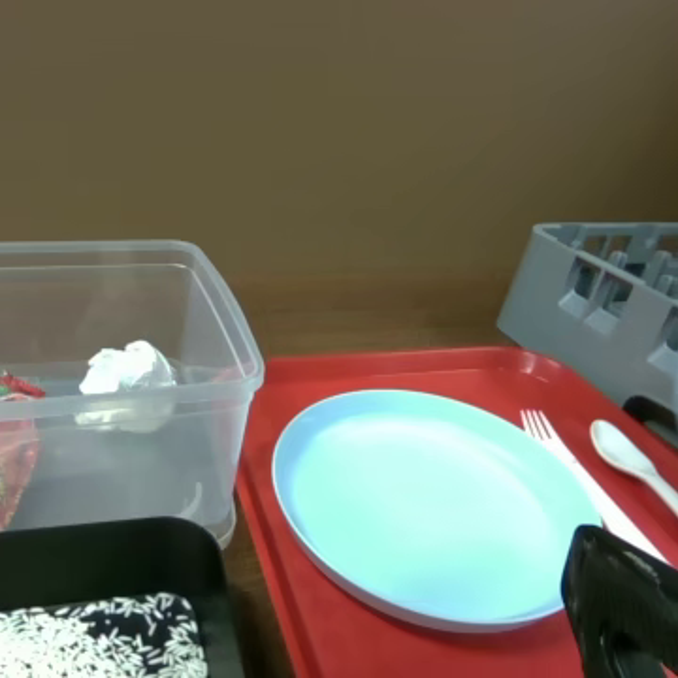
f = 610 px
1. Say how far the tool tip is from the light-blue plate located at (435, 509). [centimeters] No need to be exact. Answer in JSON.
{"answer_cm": 28}
